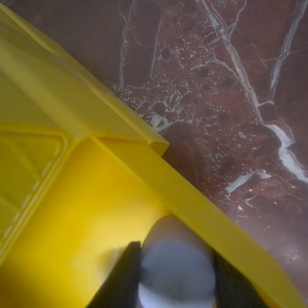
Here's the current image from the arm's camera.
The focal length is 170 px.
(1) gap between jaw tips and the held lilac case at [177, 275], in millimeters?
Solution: 19
